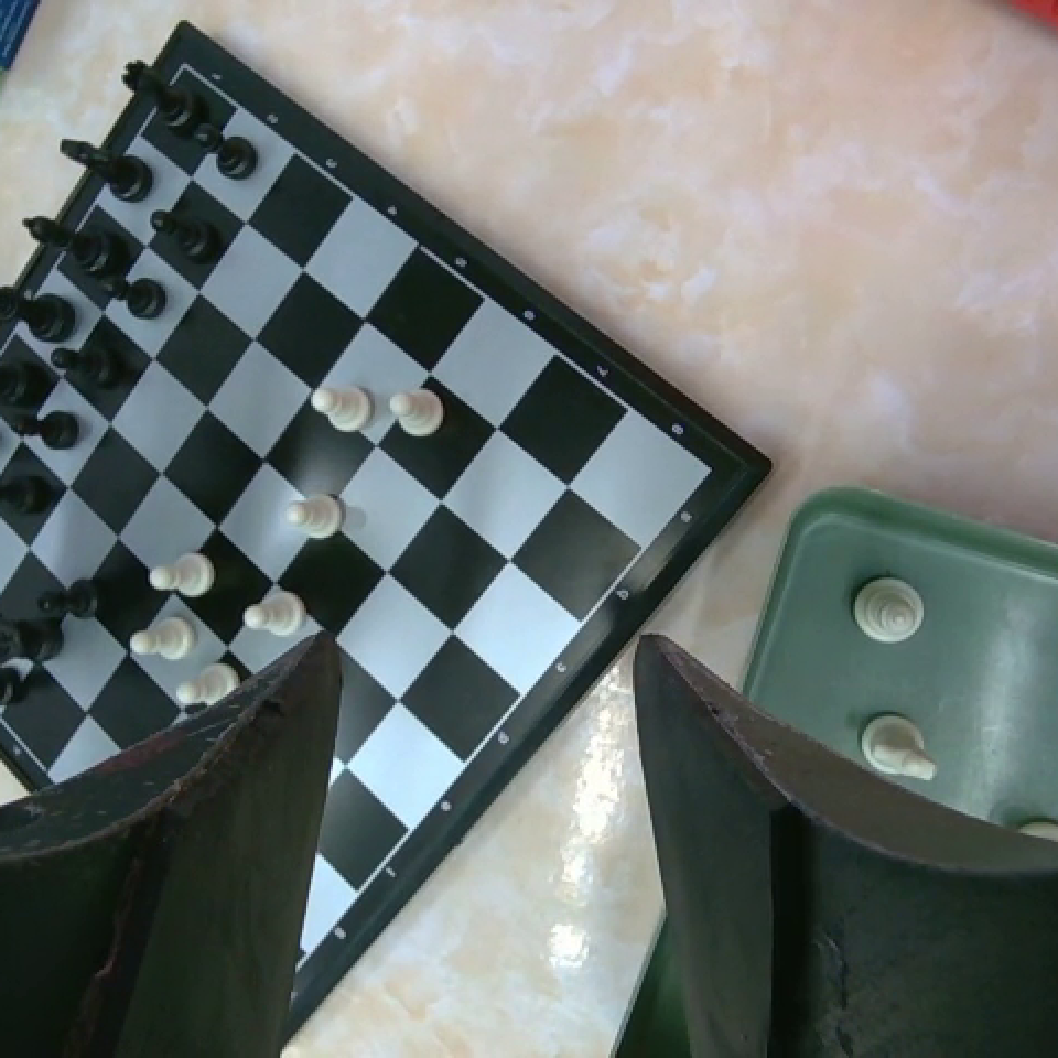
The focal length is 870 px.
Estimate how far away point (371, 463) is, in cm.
30.4
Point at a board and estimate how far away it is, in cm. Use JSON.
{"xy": [512, 541], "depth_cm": 28.9}
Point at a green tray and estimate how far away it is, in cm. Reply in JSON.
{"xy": [1030, 622], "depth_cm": 25.7}
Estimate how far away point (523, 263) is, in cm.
30.6
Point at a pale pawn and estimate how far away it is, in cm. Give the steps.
Position in the image: (344, 406)
Endpoints: (316, 408), (371, 408)
Size in pixels = 371 - 316 = 55 px
Actual size ≈ 1.9 cm
Depth = focal length * actual size / size in pixels = 870 * 1.9 / 55 = 30.1 cm
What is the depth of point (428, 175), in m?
0.317
